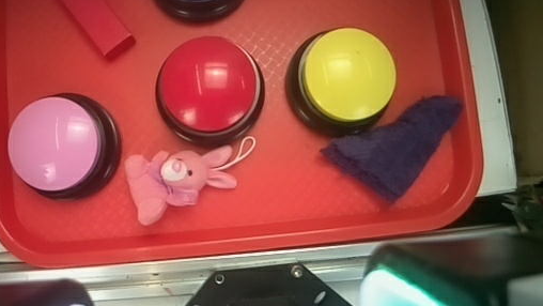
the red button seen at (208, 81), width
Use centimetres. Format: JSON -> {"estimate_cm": 8.0}
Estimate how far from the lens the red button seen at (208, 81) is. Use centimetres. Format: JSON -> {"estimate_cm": 25.9}
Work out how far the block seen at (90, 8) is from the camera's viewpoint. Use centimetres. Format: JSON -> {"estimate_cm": 28.4}
